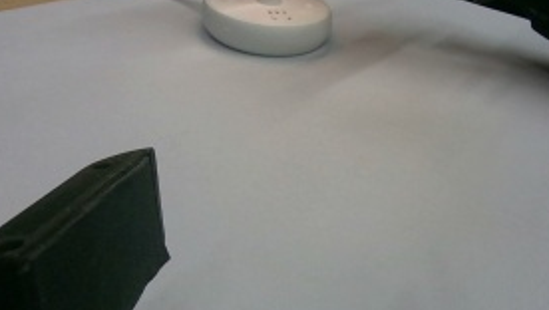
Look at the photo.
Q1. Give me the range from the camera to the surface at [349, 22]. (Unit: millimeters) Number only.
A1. 456

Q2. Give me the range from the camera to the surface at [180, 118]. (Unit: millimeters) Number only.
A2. 291

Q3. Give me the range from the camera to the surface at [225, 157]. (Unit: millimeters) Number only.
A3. 261

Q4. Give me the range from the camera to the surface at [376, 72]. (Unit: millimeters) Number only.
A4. 366

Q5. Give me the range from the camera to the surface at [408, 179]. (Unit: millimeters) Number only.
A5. 253

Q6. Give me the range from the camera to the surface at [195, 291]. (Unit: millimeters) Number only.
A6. 188

